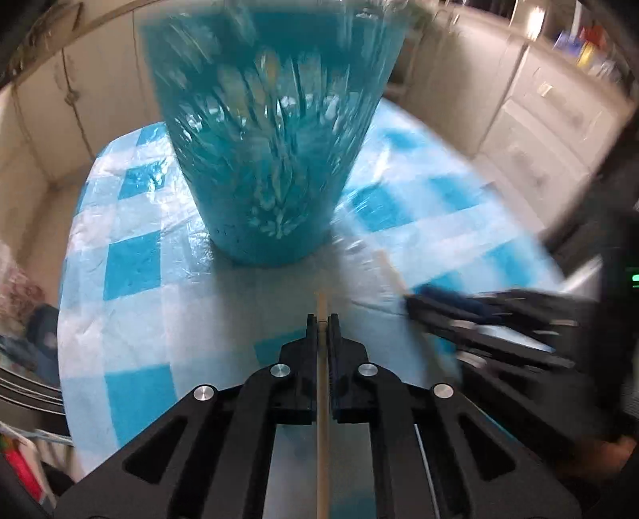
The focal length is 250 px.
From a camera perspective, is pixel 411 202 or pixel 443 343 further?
pixel 411 202

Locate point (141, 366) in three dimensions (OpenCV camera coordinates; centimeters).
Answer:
(-11.3, 6.9, 11.6)

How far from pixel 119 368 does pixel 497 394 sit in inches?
8.09

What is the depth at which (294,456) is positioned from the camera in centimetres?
10.4

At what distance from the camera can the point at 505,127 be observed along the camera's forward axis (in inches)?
19.29

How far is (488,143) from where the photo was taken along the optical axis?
0.575 meters

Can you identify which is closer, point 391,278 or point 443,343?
point 443,343

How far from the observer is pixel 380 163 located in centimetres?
27.0

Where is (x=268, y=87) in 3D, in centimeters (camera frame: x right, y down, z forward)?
(-1.6, -5.6, 6.5)

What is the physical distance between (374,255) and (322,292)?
54mm

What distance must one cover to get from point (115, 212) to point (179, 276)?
115mm

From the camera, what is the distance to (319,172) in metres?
0.113

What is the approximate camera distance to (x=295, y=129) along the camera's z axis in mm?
85

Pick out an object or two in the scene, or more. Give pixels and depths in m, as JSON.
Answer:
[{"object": "teal basket", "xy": [272, 140], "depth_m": 0.085}, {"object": "chopstick", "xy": [322, 439], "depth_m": 0.112}]

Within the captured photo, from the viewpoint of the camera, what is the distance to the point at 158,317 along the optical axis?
0.453ft

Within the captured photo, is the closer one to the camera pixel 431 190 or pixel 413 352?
pixel 413 352

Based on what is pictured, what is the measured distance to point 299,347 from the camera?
0.090 m

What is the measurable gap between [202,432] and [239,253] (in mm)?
125
